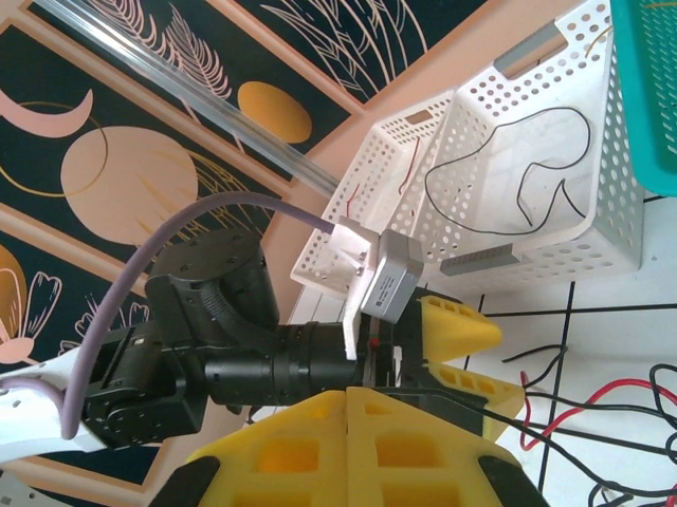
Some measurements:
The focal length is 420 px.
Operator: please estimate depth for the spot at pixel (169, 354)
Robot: Around 10.2 inches.
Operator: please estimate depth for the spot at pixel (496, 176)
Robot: Around 20.8 inches.
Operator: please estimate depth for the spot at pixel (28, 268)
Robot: Around 28.6 inches.
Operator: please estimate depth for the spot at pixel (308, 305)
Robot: Around 32.6 inches.
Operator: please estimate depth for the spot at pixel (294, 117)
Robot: Around 35.5 inches.
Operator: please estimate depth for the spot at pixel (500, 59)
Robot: Around 19.7 inches.
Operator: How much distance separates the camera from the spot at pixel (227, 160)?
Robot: Around 37.5 inches.
